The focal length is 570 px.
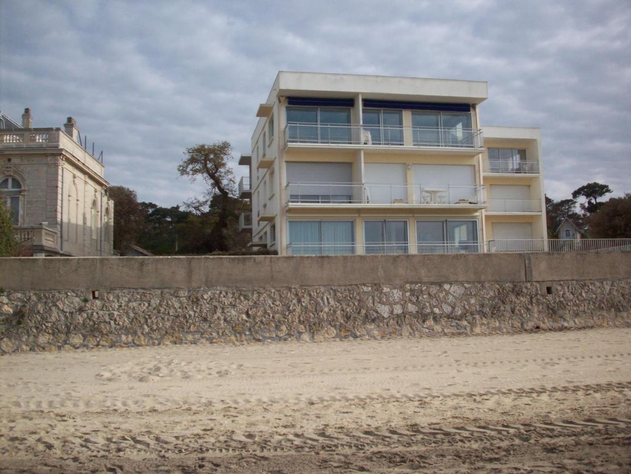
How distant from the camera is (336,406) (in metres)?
7.13

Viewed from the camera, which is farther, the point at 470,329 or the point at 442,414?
the point at 470,329

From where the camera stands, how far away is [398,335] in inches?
484

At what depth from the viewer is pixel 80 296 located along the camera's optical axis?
11.5 metres

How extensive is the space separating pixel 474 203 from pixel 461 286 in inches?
629

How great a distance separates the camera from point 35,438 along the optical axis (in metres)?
5.96

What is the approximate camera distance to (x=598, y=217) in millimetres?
39094

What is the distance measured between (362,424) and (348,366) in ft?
9.70

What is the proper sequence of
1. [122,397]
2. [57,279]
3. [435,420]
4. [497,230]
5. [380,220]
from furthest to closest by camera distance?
[497,230], [380,220], [57,279], [122,397], [435,420]

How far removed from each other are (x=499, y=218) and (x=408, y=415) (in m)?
28.3

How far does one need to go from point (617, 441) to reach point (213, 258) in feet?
27.5

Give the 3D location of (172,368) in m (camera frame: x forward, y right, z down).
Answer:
(9.28, -2.35, 2.15)

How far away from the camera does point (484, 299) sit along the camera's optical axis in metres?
13.0

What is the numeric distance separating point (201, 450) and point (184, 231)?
34.3 m

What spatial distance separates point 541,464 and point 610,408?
237 centimetres

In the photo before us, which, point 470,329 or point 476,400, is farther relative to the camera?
point 470,329

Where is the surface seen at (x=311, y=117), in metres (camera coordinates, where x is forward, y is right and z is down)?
(27.66, -0.19, -5.84)

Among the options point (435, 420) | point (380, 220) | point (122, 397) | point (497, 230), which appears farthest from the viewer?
point (497, 230)

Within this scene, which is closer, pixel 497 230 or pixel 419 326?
pixel 419 326

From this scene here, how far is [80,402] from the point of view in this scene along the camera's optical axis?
744 centimetres

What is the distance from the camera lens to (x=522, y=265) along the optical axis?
44.0 feet

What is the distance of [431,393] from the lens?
773 cm

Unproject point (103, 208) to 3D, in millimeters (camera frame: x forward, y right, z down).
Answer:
(43250, -16154, -2187)
